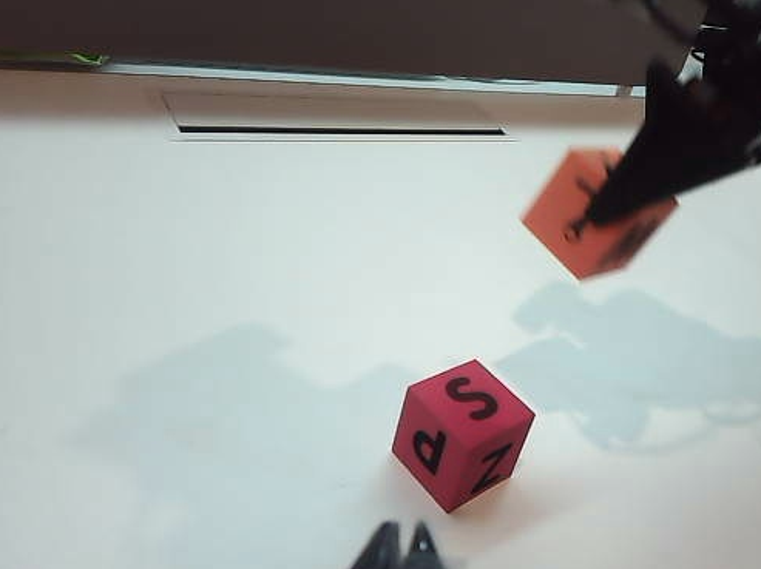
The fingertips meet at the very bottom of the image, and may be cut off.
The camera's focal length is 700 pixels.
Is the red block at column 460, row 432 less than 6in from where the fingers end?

No.

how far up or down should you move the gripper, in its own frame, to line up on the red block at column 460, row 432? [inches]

It's 6.4in down in the gripper's frame.

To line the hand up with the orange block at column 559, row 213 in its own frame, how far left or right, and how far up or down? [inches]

It's 2.0in to the right and 2.8in down.

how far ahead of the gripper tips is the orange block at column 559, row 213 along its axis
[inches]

The orange block at column 559, row 213 is 10.7in ahead.

